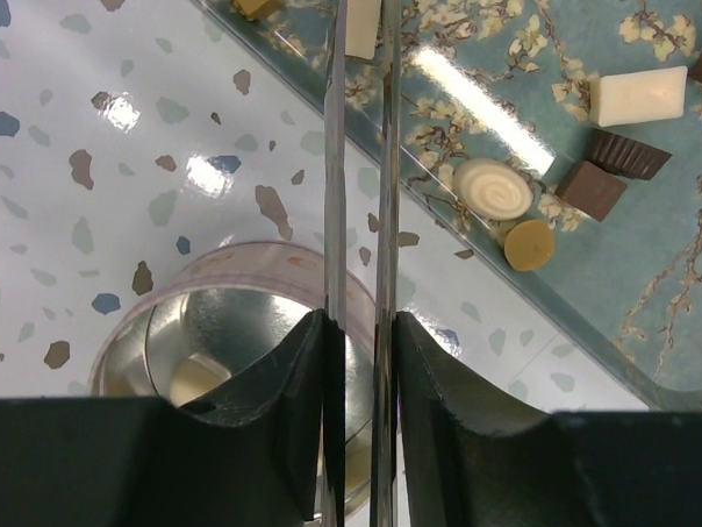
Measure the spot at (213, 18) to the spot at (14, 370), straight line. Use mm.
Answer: around 225 mm
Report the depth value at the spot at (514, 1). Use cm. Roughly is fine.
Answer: around 20 cm
